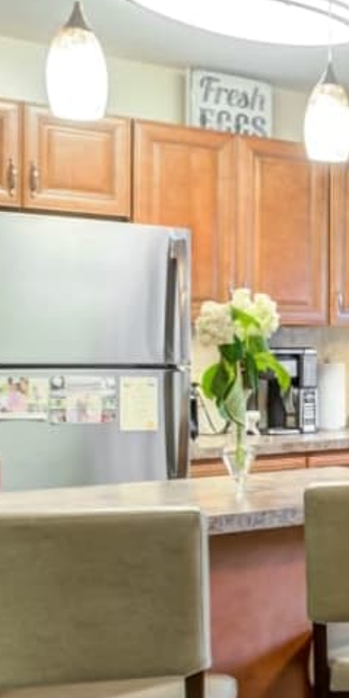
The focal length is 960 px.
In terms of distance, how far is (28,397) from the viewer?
9.49 ft

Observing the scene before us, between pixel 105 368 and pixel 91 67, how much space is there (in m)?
1.14

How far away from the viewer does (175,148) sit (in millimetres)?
3664

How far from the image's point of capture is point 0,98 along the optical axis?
10.7 feet

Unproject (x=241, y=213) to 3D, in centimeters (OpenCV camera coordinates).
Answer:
(27, -54, 384)

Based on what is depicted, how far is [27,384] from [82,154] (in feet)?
3.18

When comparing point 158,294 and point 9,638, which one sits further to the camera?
point 158,294

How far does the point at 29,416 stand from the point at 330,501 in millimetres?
1425

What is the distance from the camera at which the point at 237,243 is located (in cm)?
382

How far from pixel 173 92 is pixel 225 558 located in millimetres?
2608

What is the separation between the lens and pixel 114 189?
3507 millimetres

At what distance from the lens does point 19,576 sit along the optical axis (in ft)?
4.47

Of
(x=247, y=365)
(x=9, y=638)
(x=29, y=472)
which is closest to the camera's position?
(x=9, y=638)

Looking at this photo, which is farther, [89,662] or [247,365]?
[247,365]

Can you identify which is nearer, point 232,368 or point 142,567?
point 142,567

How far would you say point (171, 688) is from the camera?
1.57 meters

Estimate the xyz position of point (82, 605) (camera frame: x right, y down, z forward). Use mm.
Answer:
(-133, 369, 1382)

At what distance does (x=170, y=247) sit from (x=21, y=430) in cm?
82

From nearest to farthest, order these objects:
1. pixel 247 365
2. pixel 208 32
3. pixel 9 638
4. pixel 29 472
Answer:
1. pixel 9 638
2. pixel 247 365
3. pixel 29 472
4. pixel 208 32

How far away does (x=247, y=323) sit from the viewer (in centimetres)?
213

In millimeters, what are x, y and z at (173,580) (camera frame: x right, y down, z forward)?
(-2, 338, 1397)

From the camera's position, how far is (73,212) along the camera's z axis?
3419 mm

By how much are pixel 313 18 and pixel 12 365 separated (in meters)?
1.64
